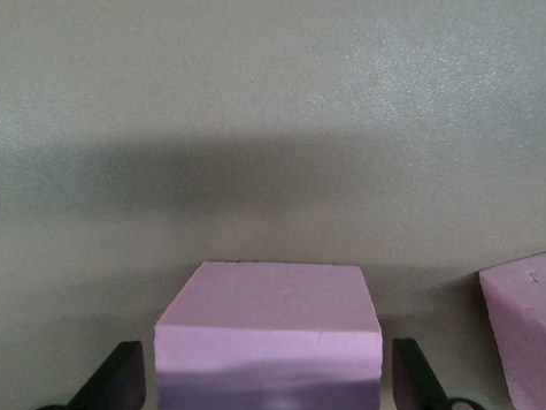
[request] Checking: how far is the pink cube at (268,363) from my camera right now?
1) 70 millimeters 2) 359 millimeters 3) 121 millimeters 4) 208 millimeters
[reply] 3
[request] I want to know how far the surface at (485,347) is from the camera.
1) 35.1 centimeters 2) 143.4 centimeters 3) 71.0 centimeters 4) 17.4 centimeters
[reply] 4
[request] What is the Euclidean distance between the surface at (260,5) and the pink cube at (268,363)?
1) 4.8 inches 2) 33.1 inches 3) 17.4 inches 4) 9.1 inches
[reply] 1
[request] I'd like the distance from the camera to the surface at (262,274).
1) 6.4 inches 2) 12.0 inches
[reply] 1
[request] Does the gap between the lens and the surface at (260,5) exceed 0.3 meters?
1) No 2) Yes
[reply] 1
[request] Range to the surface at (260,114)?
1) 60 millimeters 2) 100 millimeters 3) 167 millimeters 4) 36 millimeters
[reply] 3
